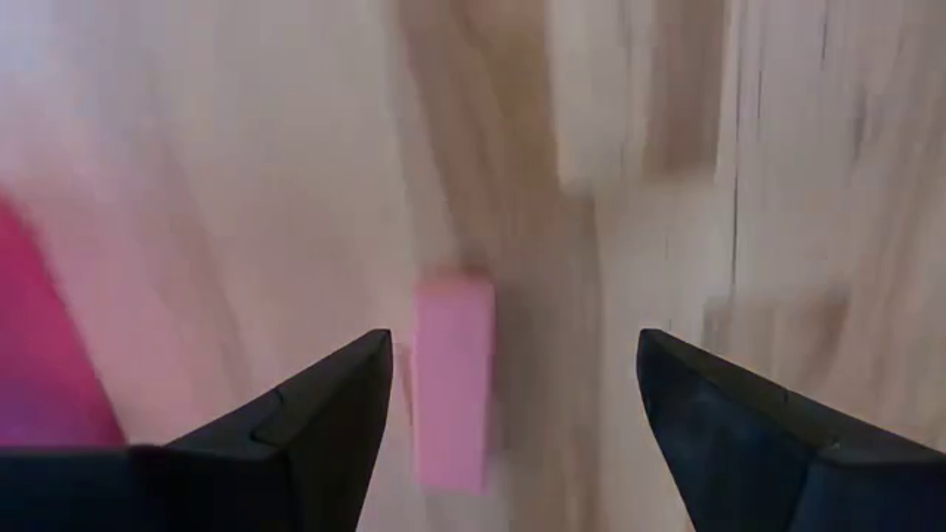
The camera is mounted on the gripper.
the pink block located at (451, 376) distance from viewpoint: 15cm
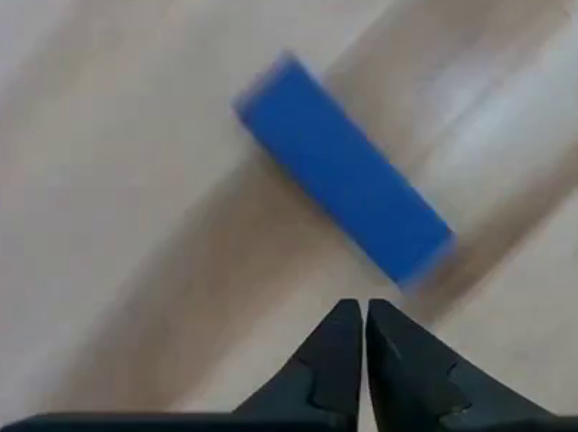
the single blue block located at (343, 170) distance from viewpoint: 15cm
